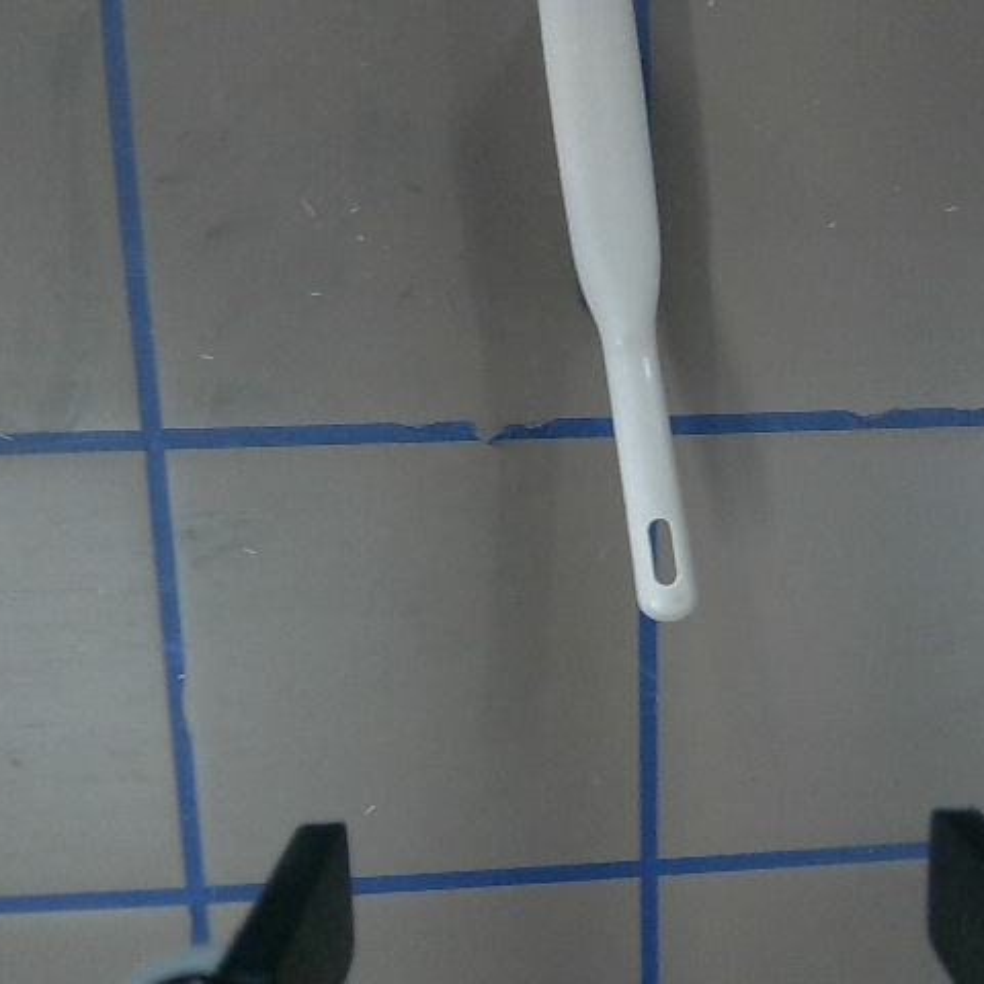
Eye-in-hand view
Input: to point at the white brush handle at (x=591, y=50) how must the gripper move in left right and up down
No need to be exact.
Output: 2 mm to the left and 214 mm up
Input: Please report the distance between the lens and the white brush handle at (x=591, y=50). No need to be exact.
Output: 386 mm
